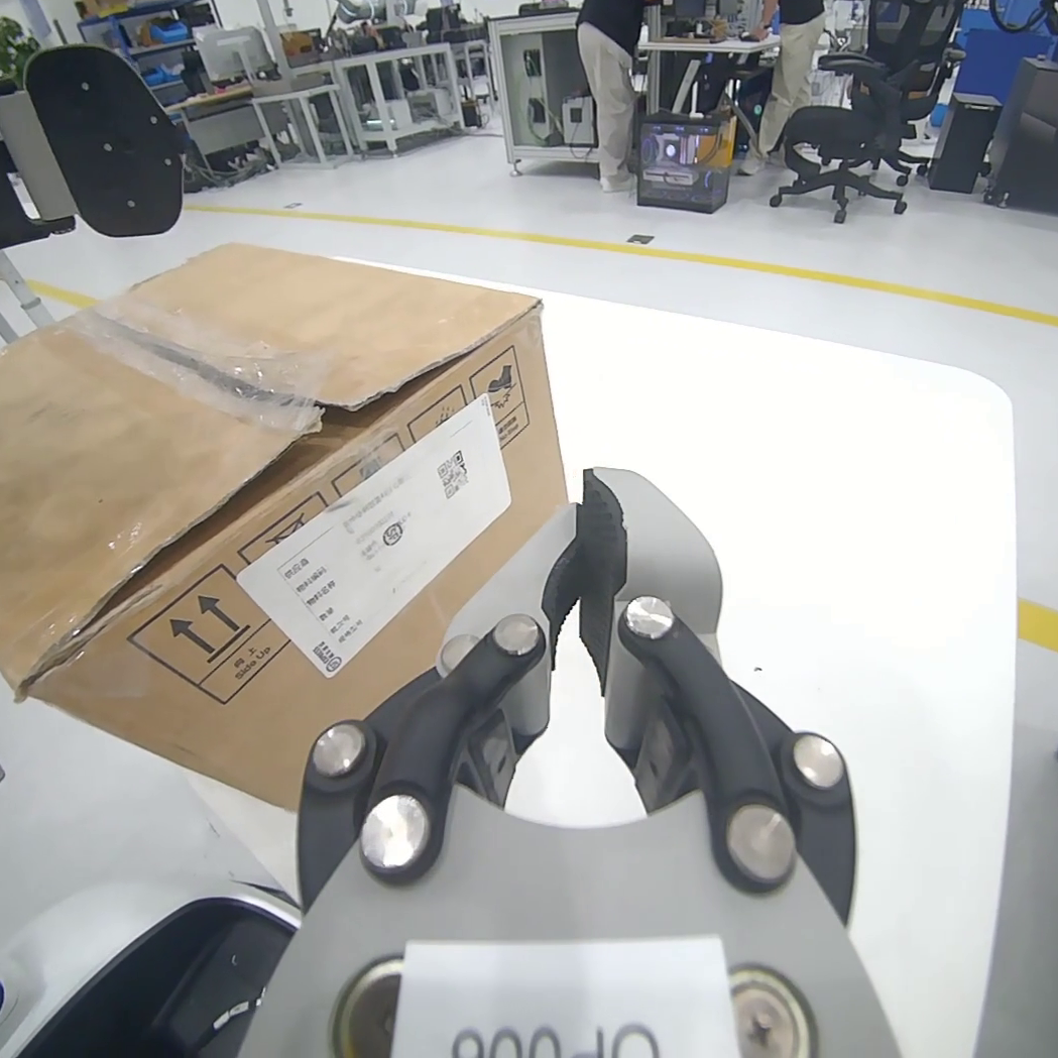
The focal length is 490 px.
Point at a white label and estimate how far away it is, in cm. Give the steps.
Location: (349, 571)
Edge pixels: (280, 628), (502, 458)
Apparent size = sqrt((502 - 280)^2 + (628 - 458)^2) = 280 px
True size ≈ 12.7 cm
Depth = focal length * true size / apparent size = 490 * 12.7 / 280 = 22.2 cm
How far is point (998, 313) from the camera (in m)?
1.747
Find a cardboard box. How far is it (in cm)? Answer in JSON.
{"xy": [147, 446], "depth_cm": 18.2}
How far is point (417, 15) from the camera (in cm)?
421.0
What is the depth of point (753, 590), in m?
0.308
